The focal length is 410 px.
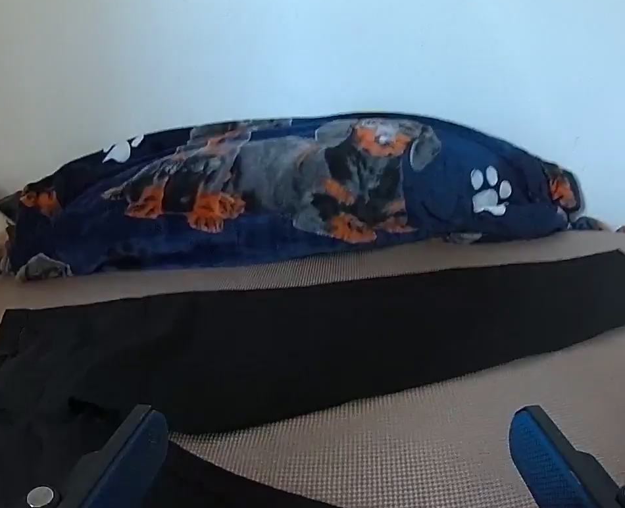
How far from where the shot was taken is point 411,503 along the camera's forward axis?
204mm

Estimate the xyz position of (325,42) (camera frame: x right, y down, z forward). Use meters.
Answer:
(0.014, -0.306, 0.528)

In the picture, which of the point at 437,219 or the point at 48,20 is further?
the point at 48,20

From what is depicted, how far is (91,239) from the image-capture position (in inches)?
21.63

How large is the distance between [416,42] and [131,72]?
1.504ft

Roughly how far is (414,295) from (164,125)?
0.490 m

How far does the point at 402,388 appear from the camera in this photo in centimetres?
29.3

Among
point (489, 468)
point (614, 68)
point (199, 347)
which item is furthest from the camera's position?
point (614, 68)

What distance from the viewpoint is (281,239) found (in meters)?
0.482

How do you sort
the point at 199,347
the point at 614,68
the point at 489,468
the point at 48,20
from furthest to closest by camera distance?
the point at 48,20
the point at 614,68
the point at 199,347
the point at 489,468

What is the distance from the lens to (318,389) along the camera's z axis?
30.5cm

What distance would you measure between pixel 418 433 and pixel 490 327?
0.139 m

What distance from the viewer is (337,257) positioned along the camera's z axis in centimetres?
50.1

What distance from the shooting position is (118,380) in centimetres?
33.7

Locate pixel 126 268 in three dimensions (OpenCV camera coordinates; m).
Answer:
(-0.273, 0.016, 0.550)

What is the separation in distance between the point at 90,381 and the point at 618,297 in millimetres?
549

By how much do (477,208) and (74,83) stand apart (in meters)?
0.721

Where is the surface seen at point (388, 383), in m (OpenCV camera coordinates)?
(0.059, 0.101, 0.301)

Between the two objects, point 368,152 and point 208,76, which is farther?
point 208,76

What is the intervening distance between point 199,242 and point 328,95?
0.914ft

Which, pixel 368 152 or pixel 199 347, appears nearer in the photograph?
pixel 199 347

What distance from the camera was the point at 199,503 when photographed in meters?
0.205

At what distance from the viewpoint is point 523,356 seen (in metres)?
0.299
